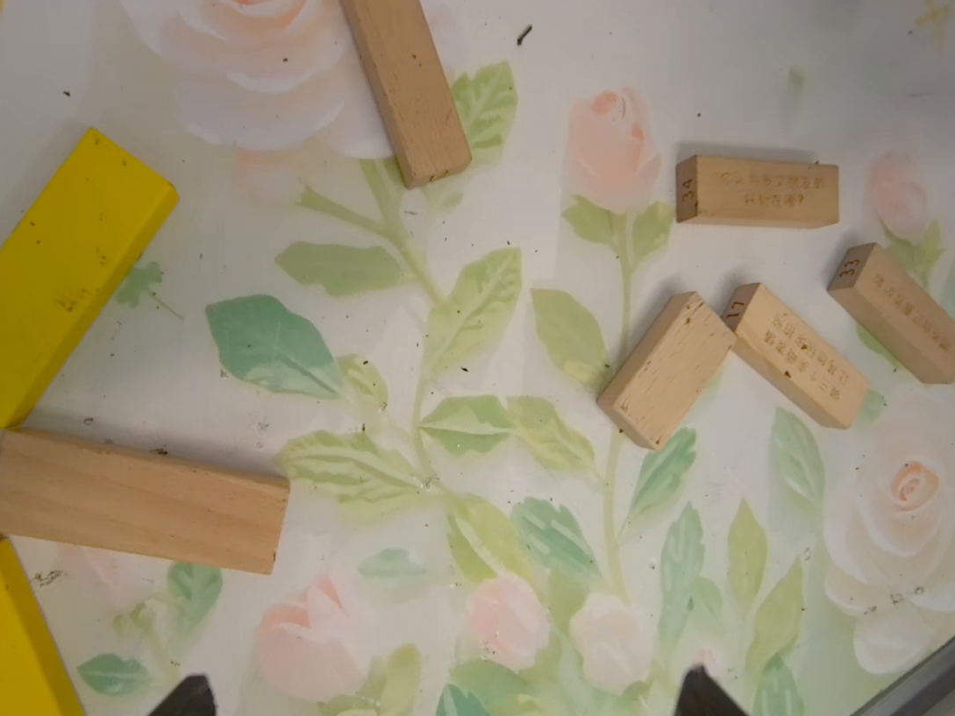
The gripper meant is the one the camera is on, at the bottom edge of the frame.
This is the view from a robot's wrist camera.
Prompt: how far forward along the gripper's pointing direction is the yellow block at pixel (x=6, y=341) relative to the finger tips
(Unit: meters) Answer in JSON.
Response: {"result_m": 0.106}

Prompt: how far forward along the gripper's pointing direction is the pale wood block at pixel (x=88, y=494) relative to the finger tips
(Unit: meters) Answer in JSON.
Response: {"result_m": 0.091}

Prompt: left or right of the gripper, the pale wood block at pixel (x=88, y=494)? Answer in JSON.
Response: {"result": "left"}

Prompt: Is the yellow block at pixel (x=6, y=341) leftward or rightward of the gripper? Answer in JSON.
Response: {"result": "left"}

